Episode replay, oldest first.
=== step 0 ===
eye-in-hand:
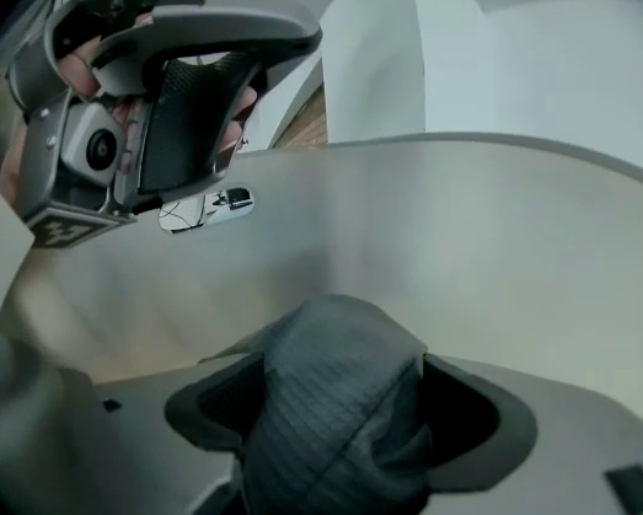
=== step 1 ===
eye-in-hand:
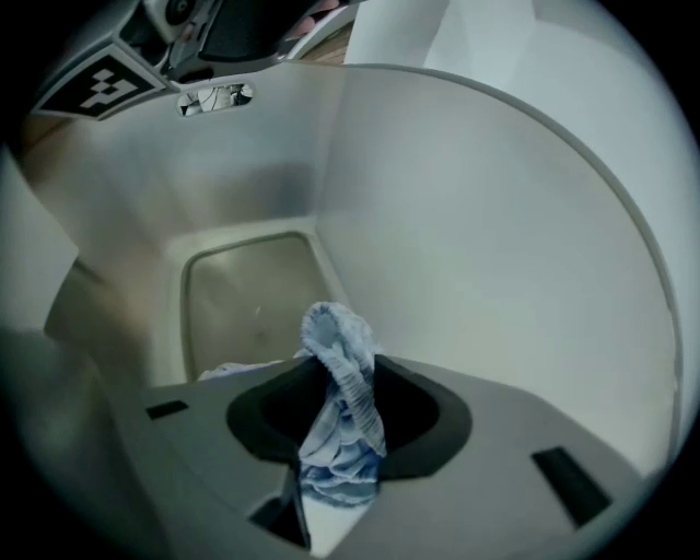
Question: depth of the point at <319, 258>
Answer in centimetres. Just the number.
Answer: 25.5

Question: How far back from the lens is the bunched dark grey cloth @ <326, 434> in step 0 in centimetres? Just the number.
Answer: 5.6

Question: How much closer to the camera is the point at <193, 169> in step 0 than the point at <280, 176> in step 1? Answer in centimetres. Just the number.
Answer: 11.2

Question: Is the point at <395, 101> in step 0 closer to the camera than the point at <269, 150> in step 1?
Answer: no

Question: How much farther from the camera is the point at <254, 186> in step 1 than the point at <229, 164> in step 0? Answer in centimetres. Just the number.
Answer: 9.0

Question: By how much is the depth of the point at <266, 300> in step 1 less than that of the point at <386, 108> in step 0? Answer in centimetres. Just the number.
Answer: 4.3

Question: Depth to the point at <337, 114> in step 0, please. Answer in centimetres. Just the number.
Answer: 41.8

